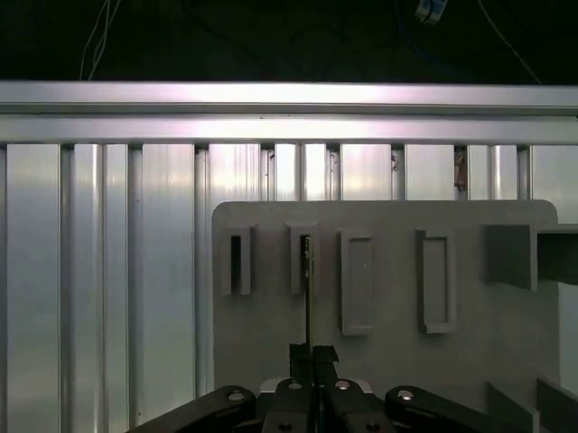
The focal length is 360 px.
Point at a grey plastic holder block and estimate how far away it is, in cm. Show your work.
Location: (436, 248)
Opposite edges: (435, 228), (437, 333)
Span in pixels = √((437 - 435)² + (333 - 228)²) = 105 px
True span ≈ 5.9 cm
Distance from the camera = focal length × true span / span in pixels = 360 × 5.9 / 105 = 20.2 cm
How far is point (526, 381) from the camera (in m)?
0.212
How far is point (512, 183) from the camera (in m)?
0.220
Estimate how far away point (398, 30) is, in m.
1.063
